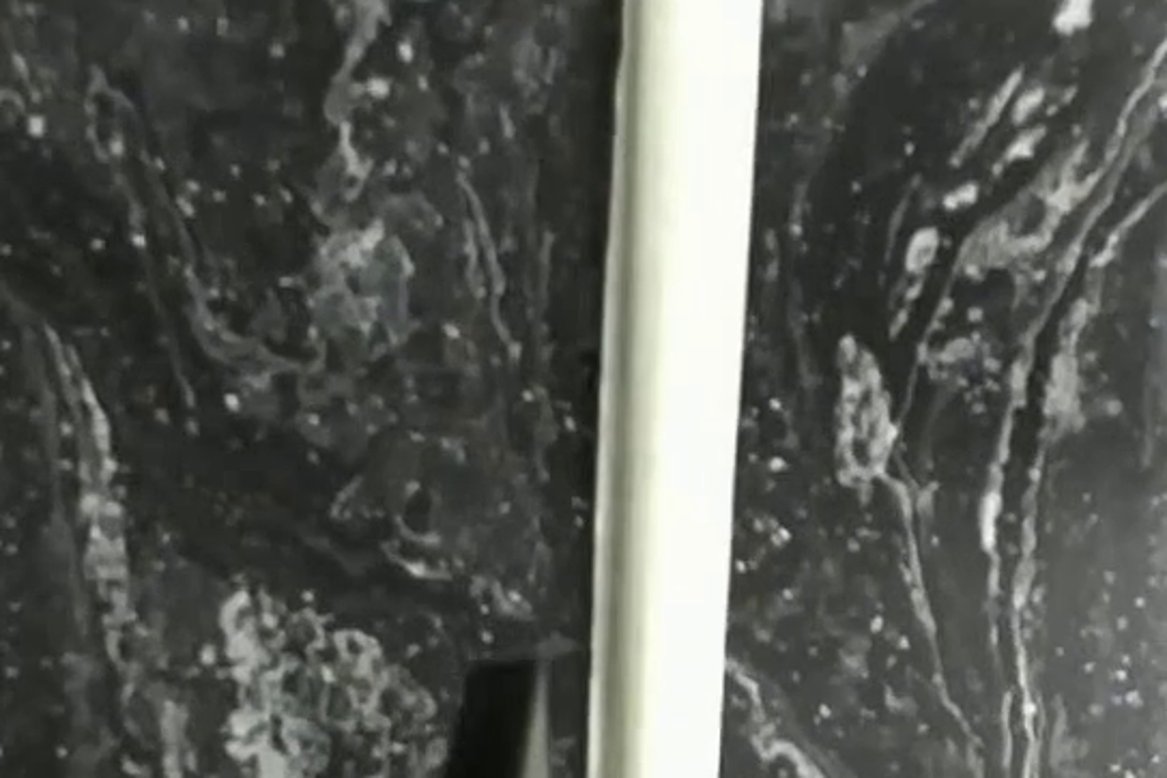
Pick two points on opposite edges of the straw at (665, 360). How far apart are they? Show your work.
True span ≈ 1.8 cm
Edges: (601, 358), (741, 363)
Span in pixels = √((741 - 601)² + (363 - 358)²) = 140 px
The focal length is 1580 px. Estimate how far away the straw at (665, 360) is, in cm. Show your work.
Depth = focal length × true span / span in pixels = 1580 × 1.8 / 140 = 20.3 cm
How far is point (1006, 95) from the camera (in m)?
0.192
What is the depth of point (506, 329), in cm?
20.4
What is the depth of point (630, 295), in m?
0.195
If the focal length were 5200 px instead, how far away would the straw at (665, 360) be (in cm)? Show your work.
Depth = focal length × true span / span in pixels = 5200 × 1.8 / 140 = 66.9 cm
